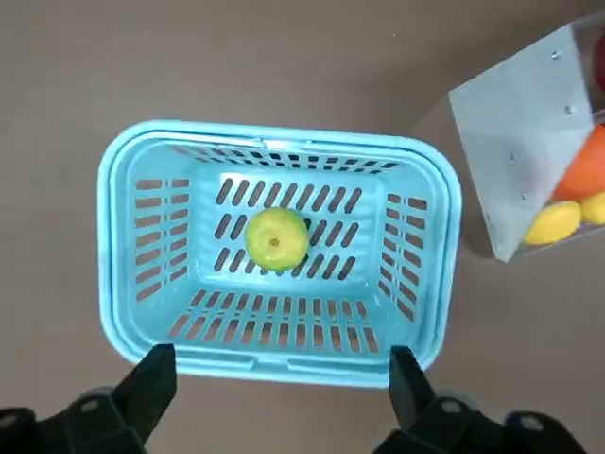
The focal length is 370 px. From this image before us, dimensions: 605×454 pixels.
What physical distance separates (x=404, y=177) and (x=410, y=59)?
18.8 cm

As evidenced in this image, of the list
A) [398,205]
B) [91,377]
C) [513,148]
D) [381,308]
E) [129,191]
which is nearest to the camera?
[129,191]

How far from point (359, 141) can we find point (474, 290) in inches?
12.76

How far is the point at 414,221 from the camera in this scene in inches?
15.45

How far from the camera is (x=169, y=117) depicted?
1.586 feet

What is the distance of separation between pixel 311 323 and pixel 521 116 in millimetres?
304

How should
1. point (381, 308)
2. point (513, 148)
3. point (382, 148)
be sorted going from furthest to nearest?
point (381, 308), point (513, 148), point (382, 148)

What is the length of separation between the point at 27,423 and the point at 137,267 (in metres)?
0.288

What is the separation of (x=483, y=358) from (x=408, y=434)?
52.9 cm

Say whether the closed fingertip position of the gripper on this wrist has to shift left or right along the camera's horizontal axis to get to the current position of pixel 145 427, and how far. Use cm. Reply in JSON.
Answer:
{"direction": "left", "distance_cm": 4.2}

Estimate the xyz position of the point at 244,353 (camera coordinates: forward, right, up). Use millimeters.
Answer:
(361, -59, -119)

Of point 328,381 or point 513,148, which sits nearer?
point 328,381

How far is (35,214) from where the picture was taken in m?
0.502

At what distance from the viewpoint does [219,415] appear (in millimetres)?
546

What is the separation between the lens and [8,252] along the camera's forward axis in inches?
20.10

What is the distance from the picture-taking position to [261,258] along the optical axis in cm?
44.4

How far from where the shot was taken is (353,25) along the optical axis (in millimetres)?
466

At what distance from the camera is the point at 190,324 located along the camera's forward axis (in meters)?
0.402

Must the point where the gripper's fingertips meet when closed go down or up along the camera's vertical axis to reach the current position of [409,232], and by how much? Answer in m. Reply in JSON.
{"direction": "up", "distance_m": 0.051}

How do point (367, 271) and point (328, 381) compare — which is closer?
point (328, 381)

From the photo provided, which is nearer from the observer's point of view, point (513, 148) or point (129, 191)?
point (129, 191)

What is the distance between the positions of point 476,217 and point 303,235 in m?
0.244

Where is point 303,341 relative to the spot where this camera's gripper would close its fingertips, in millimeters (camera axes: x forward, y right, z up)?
(247, 8, -70)

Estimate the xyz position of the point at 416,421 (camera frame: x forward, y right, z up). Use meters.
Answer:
(0.093, 0.029, -0.048)

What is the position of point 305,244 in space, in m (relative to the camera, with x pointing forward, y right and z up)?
(0.453, 0.002, -0.015)

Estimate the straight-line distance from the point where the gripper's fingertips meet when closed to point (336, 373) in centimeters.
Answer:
21.0

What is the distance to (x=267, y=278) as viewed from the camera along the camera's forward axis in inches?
20.27
